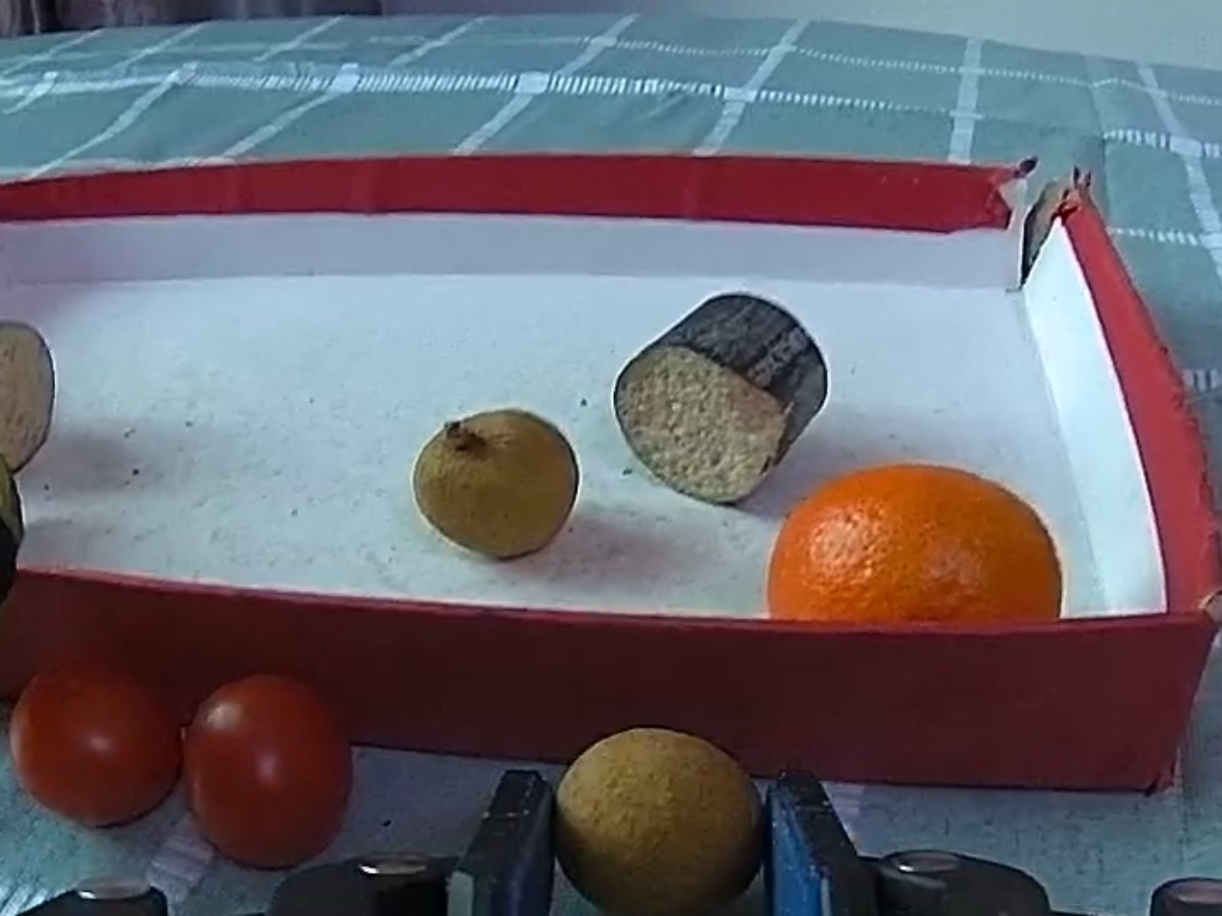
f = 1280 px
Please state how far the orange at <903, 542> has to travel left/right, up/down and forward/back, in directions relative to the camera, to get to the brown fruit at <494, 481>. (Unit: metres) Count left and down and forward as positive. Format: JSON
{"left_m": 0.065, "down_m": -0.010, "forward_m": 0.047}
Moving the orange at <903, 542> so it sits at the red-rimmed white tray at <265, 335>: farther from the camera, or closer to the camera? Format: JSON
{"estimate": "farther"}
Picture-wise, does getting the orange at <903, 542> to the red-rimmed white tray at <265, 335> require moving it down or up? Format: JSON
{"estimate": "up"}
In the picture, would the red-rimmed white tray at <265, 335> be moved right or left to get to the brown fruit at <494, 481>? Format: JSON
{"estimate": "right"}
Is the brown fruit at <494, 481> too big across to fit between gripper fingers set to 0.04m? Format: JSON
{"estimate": false}
